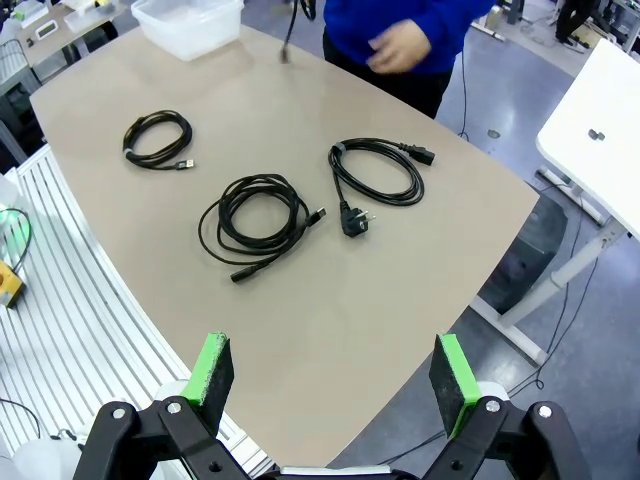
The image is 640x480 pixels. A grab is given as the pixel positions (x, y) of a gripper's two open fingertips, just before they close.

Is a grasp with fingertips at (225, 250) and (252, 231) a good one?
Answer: Yes

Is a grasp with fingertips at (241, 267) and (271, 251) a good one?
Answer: No

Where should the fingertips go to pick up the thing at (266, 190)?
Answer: [[216, 235], [242, 227]]

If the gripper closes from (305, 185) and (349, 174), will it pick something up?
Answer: No

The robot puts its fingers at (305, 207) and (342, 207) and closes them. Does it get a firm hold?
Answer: No

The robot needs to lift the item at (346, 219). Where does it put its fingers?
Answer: [[332, 210], [353, 205]]

